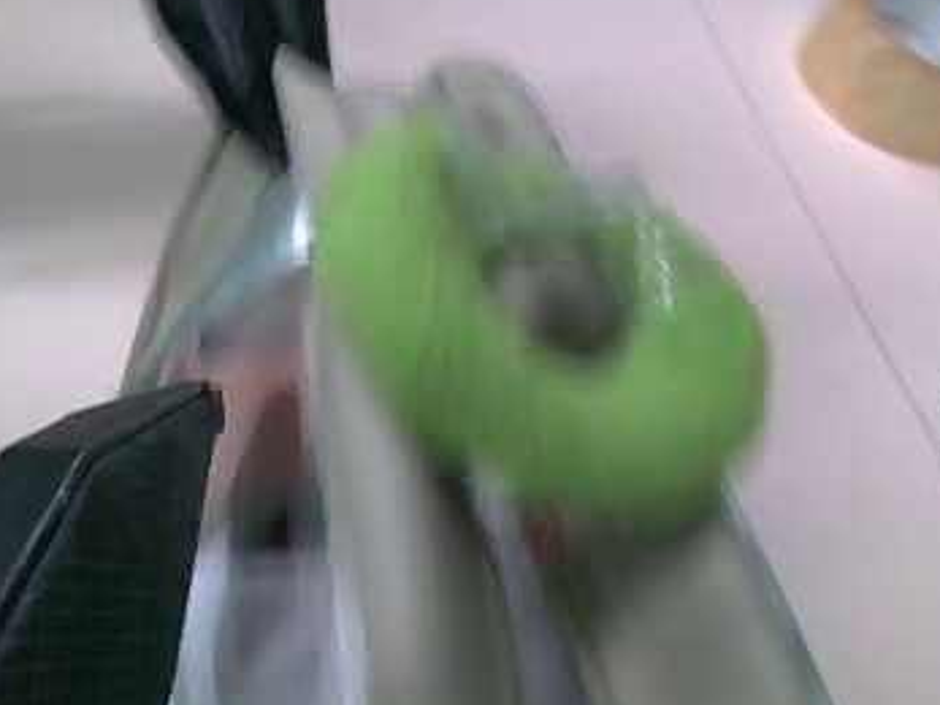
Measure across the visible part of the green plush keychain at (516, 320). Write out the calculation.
True size ≈ 6.3 cm
Opposite edges: (317, 218), (749, 439)
Apparent size = √((749 - 317)² + (439 - 218)²) = 485 px
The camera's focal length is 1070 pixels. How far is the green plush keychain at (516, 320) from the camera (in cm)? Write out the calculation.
Distance from the camera = focal length × true size / apparent size = 1070 × 6.3 / 485 = 13.9 cm
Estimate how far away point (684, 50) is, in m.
0.519
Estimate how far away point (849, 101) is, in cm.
51.3
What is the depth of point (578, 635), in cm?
14.4
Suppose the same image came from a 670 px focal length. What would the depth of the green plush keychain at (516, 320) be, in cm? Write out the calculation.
Distance from the camera = focal length × true size / apparent size = 670 × 6.3 / 485 = 8.7 cm
